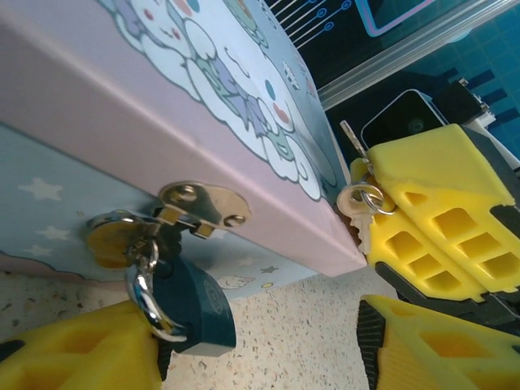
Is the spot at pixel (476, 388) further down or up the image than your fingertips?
down
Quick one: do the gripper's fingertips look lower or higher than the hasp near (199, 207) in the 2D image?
lower
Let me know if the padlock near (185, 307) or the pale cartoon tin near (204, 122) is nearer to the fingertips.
padlock
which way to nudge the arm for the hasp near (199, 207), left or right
left
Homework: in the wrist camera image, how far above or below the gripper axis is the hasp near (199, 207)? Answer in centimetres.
up by 4.2
